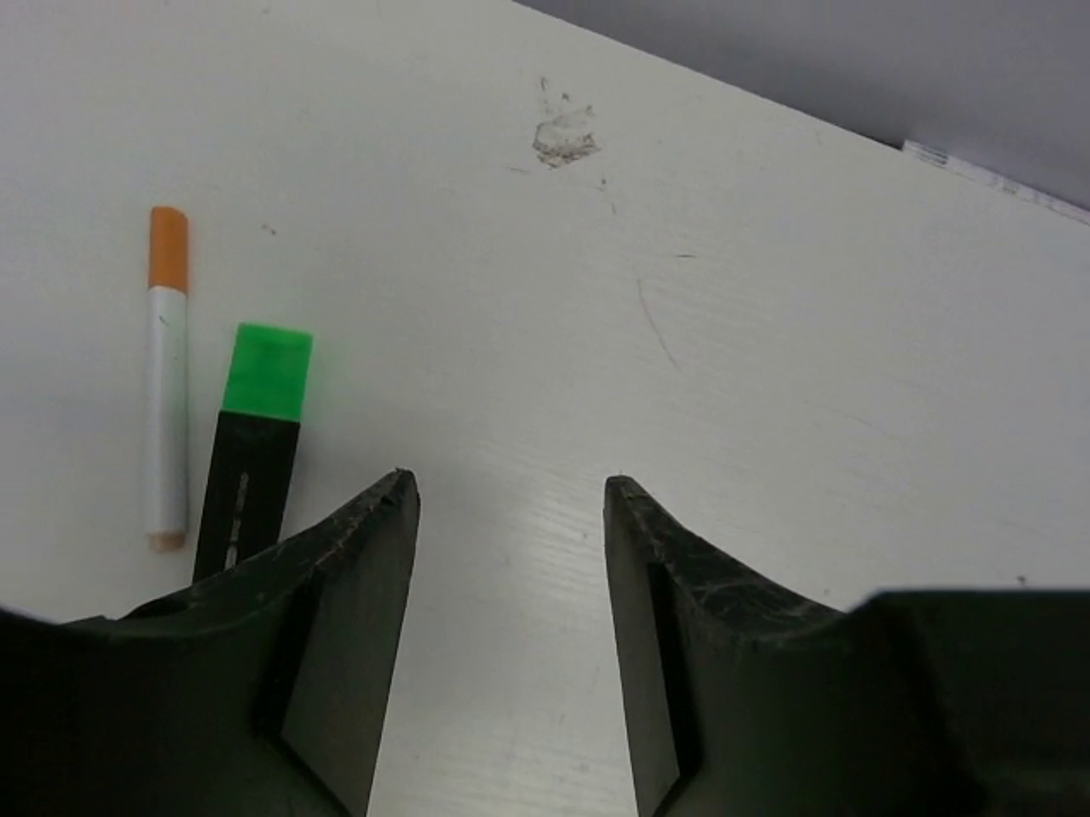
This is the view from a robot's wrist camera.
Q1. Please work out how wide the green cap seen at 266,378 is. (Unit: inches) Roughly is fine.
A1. ~1 inch.

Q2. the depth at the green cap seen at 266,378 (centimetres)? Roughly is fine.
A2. ~23 centimetres.

